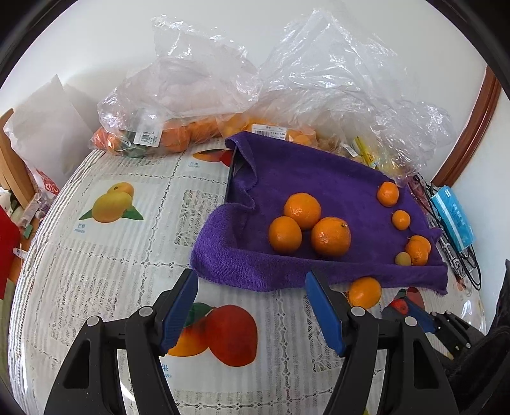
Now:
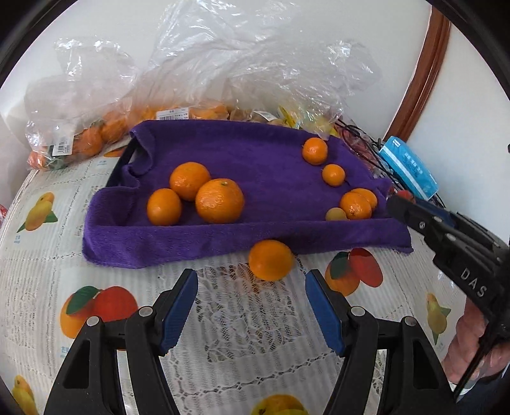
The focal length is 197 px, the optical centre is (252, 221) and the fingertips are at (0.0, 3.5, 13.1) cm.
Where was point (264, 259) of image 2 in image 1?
[366, 292]
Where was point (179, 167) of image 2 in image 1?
[295, 196]
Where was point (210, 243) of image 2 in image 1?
[331, 276]
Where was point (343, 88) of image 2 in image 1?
[430, 153]
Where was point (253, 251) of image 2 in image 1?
[358, 285]
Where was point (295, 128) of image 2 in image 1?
[372, 167]
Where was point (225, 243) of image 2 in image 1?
[340, 277]
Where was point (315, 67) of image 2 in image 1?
[409, 125]
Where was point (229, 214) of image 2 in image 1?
[341, 251]
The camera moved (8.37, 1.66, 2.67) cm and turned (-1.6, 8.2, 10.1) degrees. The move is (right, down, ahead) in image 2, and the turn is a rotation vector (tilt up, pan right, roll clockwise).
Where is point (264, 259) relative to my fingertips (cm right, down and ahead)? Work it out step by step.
In image 1: (366, 292)
Lens distortion: too large to triangulate
Estimated depth: about 14.2 cm
Right of the camera = (x - centre x) * depth / focal length = (264 - 252) * 14.2 / 197 = 0.9 cm
Down from the camera = (y - centre y) * depth / focal length = (259 - 221) * 14.2 / 197 = 2.7 cm
Offset = (right, down, depth) - fingertips = (0.9, 2.7, 14.2) - (0.0, 3.5, 13.1) = (0.9, -0.8, 1.1) cm
If I closed now, would that point be between the fingertips? maybe
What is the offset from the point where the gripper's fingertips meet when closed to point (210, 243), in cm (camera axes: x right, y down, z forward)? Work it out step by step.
In image 1: (331, 276)
Lens distortion: too large to triangulate
Estimated depth: about 14.3 cm
Right of the camera = (x - centre x) * depth / focal length = (210 - 252) * 14.3 / 197 = -3.0 cm
Down from the camera = (y - centre y) * depth / focal length = (243 - 221) * 14.3 / 197 = 1.6 cm
Offset = (right, down, depth) - fingertips = (-3.0, 1.6, 14.3) - (0.0, 3.5, 13.1) = (-3.0, -1.9, 1.2) cm
If I closed now, would that point be between the fingertips? no
